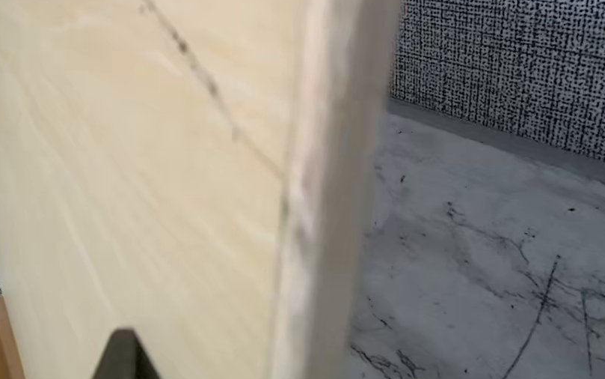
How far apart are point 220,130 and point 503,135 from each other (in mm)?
435

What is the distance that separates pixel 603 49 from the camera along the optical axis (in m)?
0.385

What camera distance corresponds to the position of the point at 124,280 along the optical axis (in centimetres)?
9.1

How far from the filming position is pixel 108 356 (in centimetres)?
8.7

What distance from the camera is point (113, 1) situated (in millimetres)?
71

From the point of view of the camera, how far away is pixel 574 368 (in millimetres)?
327

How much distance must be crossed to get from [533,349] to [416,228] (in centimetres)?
10.1

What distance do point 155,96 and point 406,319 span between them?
318mm

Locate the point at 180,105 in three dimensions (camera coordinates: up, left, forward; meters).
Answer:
(0.010, 0.015, 0.060)

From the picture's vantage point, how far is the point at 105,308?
102 mm

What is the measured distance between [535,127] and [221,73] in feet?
1.469

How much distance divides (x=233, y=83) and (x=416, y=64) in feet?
1.519

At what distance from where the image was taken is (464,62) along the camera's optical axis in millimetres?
458

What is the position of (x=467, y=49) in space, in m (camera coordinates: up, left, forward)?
(0.115, -0.138, 0.448)

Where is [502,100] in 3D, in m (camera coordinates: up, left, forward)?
(0.075, -0.166, 0.457)

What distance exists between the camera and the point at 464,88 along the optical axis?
0.474 metres

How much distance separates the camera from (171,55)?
59 millimetres
